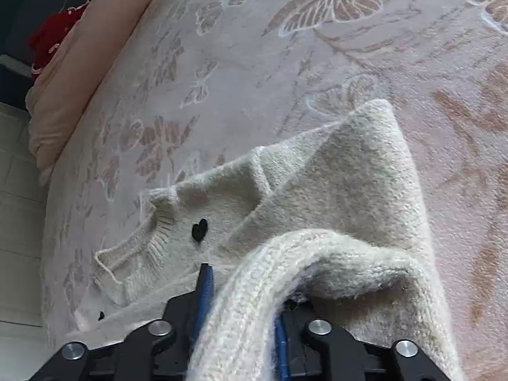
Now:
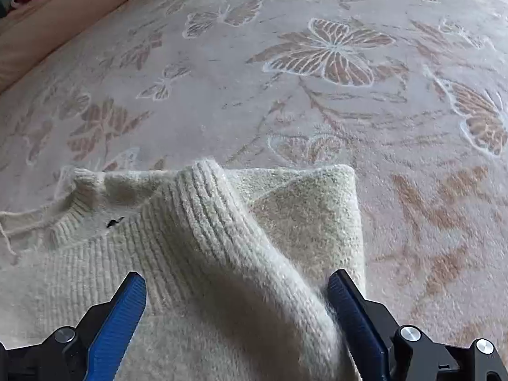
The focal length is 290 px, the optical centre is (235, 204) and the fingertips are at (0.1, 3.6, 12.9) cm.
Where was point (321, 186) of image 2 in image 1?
[359, 128]
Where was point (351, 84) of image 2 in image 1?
[363, 16]
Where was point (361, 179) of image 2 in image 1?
[402, 108]
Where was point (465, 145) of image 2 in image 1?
[493, 35]
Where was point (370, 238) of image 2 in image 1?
[428, 166]
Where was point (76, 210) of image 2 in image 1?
[162, 226]
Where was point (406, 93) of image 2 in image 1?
[417, 4]
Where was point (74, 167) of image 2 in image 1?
[149, 189]
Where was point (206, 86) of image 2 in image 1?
[236, 72]
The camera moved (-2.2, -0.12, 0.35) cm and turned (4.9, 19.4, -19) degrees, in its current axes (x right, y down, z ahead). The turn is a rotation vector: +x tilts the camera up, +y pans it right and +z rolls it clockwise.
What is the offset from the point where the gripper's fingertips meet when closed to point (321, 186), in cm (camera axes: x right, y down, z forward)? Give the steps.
Match in image 1: (359, 128)
Lens distortion: too large to triangulate
Depth by eye: about 13.5 cm
Right of the camera = (x - centre x) * depth / focal length = (321 - 235) * 13.5 / 290 = 4.0 cm
Down from the camera = (y - centre y) * depth / focal length = (186 - 204) * 13.5 / 290 = -0.8 cm
From the fingertips = (right, down, depth) - fingertips = (4.0, -0.8, 13.5) - (0.1, 3.6, 12.9) = (3.9, -4.4, 0.6) cm
Between the fingers? no
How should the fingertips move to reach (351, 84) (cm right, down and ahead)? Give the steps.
Match in image 1: (363, 16)
Lens distortion: too large to triangulate
Depth by eye: about 20.9 cm
Right of the camera: about 9.5 cm
Down from the camera: about -9.8 cm
From the fingertips = (right, down, depth) - fingertips = (9.5, -9.8, 20.9) - (0.1, 3.6, 12.9) = (9.4, -13.4, 8.0) cm
Between the fingers? no
